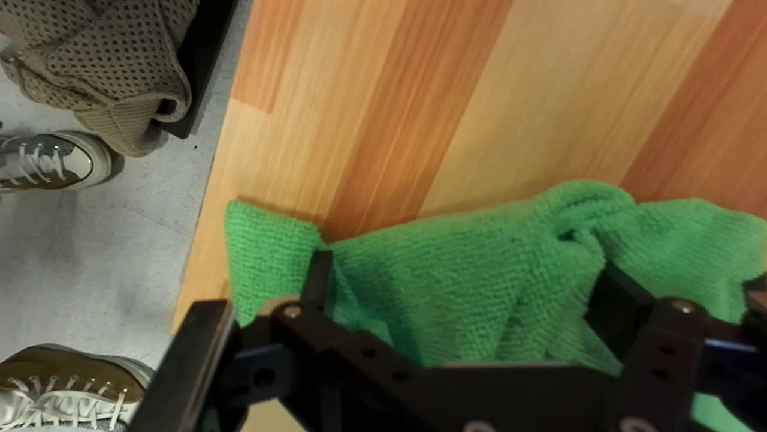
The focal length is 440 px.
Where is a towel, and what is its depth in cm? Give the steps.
Location: (480, 264)
Edges: (228, 261), (743, 283)
Span in pixels = sqrt((743 - 228)**2 + (283 - 261)**2) = 515 px
Actual span ~ 17.0 cm
Depth = focal length * actual span / span in pixels = 440 * 17.0 / 515 = 14.5 cm
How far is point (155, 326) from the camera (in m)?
0.881
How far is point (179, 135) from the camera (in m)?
0.716
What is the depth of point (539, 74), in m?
0.139
